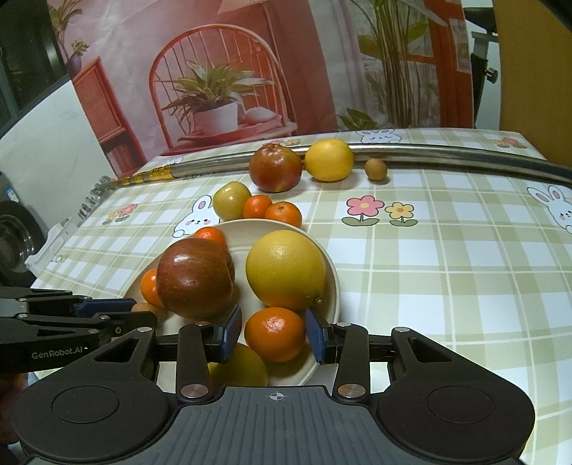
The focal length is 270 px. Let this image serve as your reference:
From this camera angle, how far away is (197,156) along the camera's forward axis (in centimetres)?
54.9

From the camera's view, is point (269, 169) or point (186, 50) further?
point (186, 50)

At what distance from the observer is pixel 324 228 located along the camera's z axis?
26.5 cm

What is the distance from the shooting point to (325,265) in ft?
0.591

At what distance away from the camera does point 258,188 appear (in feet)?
1.183

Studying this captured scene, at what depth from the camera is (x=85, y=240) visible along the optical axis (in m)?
0.411

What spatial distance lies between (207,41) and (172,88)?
0.182m

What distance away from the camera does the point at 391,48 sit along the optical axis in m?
0.449

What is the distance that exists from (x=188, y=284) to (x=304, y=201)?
7.21 inches

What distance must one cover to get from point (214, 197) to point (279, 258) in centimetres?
16.0

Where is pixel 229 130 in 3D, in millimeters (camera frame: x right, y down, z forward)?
(-132, -347, 710)

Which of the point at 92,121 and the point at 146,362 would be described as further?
the point at 92,121

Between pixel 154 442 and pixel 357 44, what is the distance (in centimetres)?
71.0

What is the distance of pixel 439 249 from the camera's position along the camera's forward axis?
0.202 meters

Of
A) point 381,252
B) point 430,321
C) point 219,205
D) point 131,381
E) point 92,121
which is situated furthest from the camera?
point 92,121

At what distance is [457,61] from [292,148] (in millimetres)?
523

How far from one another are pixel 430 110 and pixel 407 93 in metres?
0.075

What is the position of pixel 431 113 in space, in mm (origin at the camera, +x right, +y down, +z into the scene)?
(395, -344, 526)

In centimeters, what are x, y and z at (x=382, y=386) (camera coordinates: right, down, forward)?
(6.2, 7.9, 13.2)

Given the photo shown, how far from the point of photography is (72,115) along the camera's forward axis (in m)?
0.933

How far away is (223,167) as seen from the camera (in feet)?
1.386

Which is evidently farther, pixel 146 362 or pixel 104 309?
pixel 104 309

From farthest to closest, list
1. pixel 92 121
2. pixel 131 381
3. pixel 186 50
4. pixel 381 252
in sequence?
1. pixel 92 121
2. pixel 186 50
3. pixel 381 252
4. pixel 131 381
